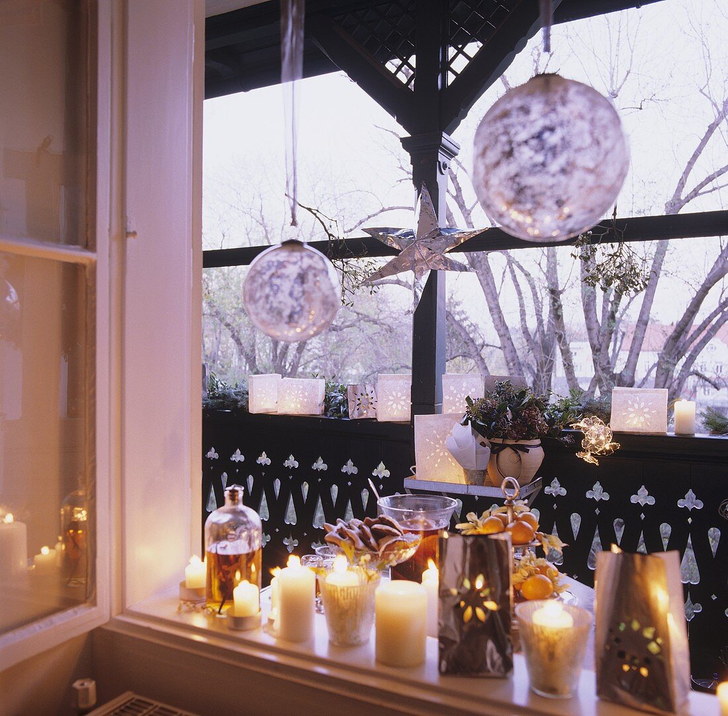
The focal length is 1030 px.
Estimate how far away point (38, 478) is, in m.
1.461
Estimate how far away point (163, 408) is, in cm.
163.5
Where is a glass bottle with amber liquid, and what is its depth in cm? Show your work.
Pixel: (232, 548)
Endpoints: (222, 614), (239, 486)
Apparent span = sqrt((239 - 222)^2 + (614 - 486)^2) = 129 px
Physical span ≈ 19.2 cm
Depth = focal length * physical span / apparent span = 1030 * 19.2 / 129 = 153.3 cm
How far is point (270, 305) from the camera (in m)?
1.465
